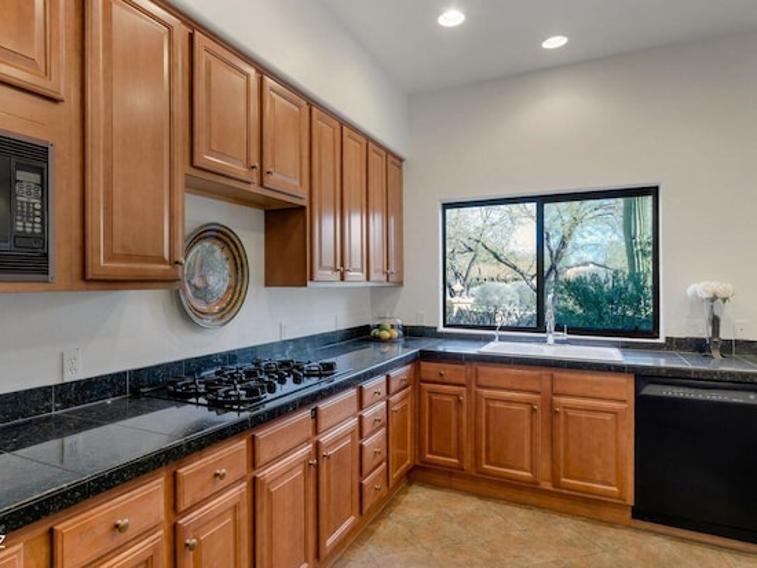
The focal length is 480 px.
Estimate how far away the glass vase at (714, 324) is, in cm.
305.3
